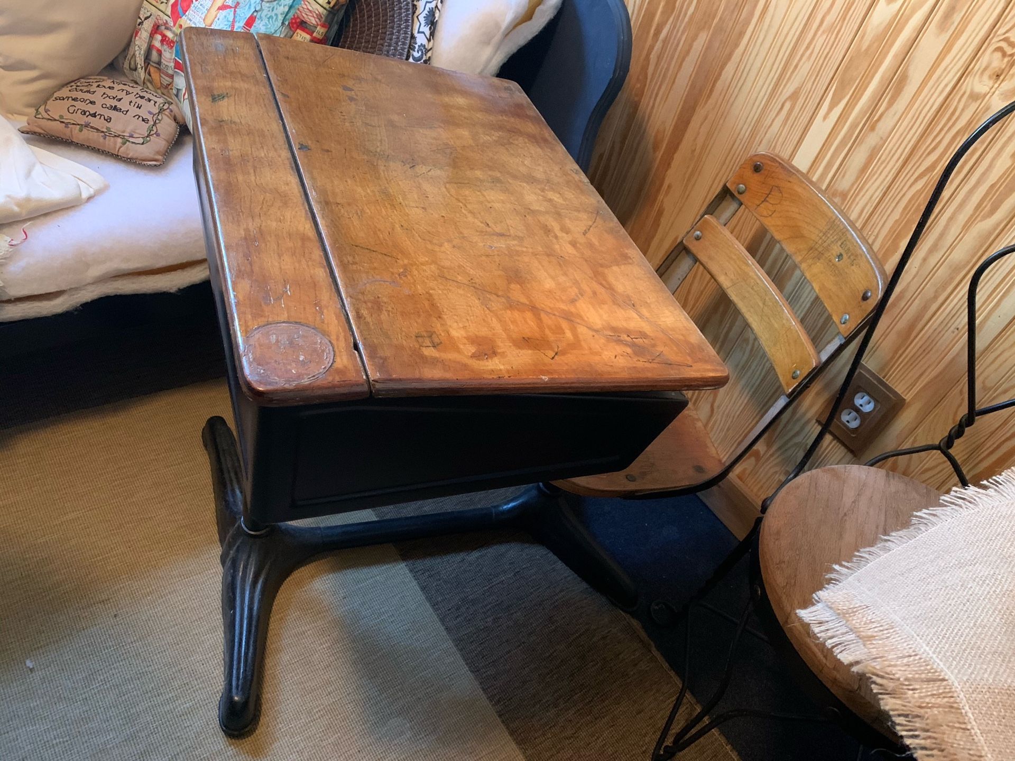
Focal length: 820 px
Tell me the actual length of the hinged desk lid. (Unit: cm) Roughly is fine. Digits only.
57
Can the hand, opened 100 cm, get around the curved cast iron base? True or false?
true
